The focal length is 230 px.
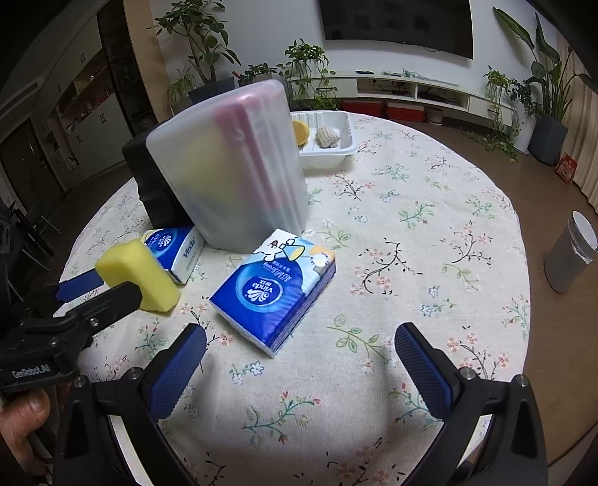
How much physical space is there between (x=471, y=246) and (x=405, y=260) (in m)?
0.07

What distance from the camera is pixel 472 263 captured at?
154mm

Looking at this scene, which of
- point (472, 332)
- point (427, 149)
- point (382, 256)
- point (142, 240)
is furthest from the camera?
point (427, 149)

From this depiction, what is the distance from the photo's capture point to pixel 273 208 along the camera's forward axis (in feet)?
0.53

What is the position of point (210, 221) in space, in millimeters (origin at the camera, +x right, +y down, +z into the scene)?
(-73, -31, 177)

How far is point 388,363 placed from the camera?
4.80 inches

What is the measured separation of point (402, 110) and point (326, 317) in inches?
81.21

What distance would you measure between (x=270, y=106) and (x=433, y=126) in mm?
2051

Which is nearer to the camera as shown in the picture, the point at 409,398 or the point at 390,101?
the point at 409,398

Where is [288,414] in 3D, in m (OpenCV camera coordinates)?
(-0.006, 0.089, 0.112)

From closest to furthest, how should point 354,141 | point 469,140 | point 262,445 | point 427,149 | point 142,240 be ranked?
point 262,445, point 142,240, point 354,141, point 427,149, point 469,140

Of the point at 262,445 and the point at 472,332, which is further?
the point at 472,332

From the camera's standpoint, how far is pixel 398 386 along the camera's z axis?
0.11 m

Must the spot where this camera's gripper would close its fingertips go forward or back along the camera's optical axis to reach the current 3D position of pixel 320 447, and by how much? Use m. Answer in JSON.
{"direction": "back", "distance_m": 0.033}

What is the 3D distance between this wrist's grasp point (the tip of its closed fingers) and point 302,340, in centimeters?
1.9

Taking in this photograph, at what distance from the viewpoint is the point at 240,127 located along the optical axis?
11.6 cm

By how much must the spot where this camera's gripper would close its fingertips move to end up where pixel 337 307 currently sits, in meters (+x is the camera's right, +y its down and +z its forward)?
(0.024, -0.004, 0.023)

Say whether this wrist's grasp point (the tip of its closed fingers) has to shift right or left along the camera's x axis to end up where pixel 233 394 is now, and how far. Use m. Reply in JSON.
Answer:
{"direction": "left", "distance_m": 0.042}

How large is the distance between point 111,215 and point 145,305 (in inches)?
11.07

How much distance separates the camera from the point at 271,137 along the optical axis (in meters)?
0.13

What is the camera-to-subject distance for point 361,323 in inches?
5.59

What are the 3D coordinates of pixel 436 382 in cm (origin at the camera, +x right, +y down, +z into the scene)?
(4.9, 4.4, 6.3)

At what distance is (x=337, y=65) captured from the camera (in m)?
1.41

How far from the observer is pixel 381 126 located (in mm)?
353

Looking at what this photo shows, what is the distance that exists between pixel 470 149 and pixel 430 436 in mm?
1872

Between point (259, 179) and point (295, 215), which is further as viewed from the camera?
point (295, 215)

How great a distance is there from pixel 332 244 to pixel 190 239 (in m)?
0.12
